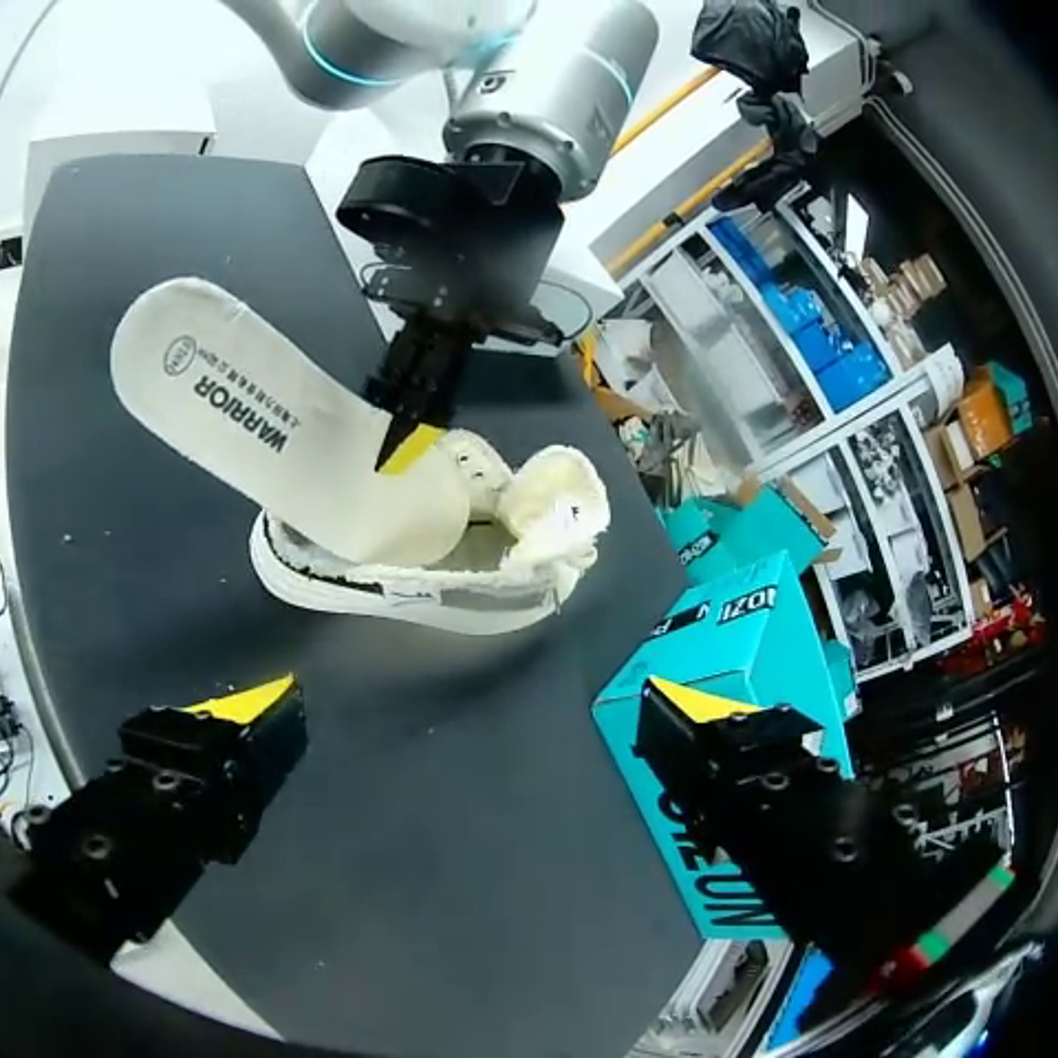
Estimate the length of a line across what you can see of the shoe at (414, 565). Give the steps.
True size ≈ 21.5 cm
Edges: (276, 597), (607, 523)
Size in the image = √((607 − 276)² + (597 − 523)²) = 339 px
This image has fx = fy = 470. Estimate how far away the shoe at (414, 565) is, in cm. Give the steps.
Distance from the camera = focal length × true size ÷ size in the image = 470 × 21.5 ÷ 339 = 29.8 cm
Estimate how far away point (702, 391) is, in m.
2.09
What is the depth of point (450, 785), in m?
0.28
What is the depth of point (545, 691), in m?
0.37
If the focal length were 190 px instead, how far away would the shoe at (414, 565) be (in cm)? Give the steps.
Distance from the camera = focal length × true size ÷ size in the image = 190 × 21.5 ÷ 339 = 12.1 cm
